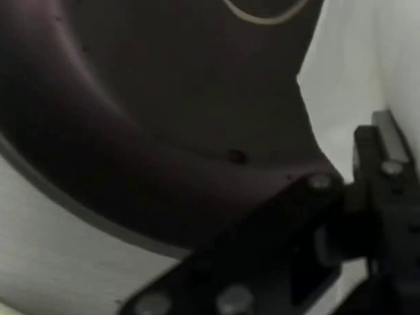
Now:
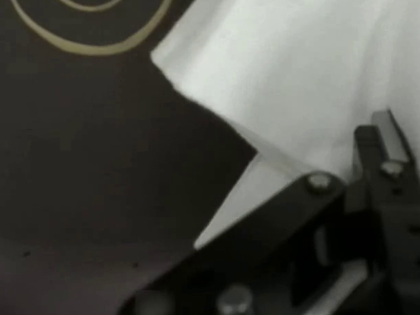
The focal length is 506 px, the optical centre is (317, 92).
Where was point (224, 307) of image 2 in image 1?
on the gripper
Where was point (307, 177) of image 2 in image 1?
on the gripper
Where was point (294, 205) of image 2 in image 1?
on the gripper
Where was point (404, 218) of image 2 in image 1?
on the gripper
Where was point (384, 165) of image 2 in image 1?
on the gripper
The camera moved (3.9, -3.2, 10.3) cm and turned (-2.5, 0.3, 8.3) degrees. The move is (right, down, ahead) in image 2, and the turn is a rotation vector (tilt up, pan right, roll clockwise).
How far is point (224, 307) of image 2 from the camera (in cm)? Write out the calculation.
In image 1: it moves with the camera, so can't triangulate
Estimated depth ~ 8.4 cm
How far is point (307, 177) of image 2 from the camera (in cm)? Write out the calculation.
In image 1: it moves with the camera, so can't triangulate
Estimated depth ~ 12.2 cm
